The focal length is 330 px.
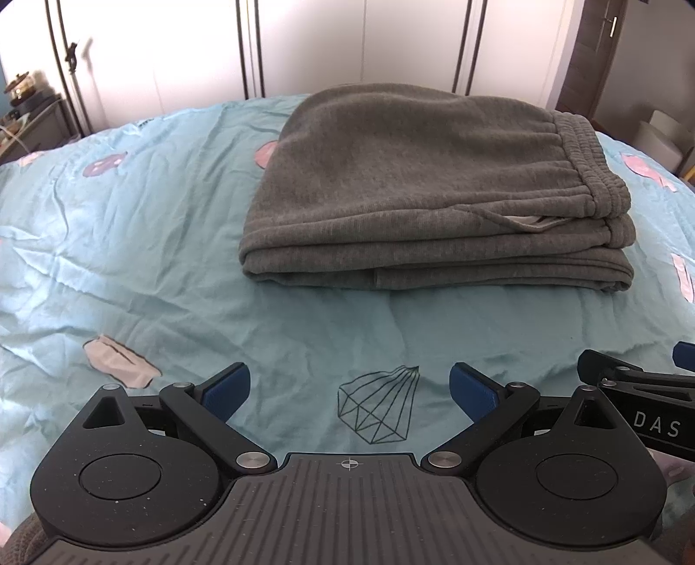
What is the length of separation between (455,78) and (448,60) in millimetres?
81

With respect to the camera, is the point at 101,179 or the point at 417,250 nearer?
the point at 417,250

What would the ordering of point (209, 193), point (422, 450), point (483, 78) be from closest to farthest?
point (422, 450) → point (209, 193) → point (483, 78)

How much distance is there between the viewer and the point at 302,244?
218 millimetres

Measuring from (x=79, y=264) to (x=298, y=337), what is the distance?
0.23 metres

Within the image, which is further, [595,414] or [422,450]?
[422,450]

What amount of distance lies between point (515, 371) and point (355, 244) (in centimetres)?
14.0

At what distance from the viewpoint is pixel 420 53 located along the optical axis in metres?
0.95

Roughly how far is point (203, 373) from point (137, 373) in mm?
52

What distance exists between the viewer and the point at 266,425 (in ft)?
0.58

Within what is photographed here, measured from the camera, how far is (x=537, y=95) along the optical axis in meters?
1.05

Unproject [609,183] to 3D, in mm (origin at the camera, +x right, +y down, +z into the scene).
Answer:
(229, -95, 207)

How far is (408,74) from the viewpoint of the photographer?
1019mm

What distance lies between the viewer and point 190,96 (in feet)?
3.29

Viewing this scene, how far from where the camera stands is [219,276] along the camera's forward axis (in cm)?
23.0

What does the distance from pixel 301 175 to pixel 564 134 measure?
25.8cm

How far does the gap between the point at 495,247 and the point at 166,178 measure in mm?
331

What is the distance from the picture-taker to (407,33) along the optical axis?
88.6 cm

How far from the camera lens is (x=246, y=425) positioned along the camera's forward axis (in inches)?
6.98

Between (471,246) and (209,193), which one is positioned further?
(209,193)

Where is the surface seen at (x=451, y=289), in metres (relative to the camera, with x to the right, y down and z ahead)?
(0.076, -0.001, 0.235)

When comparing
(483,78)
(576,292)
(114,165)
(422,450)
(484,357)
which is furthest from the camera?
(483,78)

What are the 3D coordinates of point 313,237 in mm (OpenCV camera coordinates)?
(-24, -35, 214)
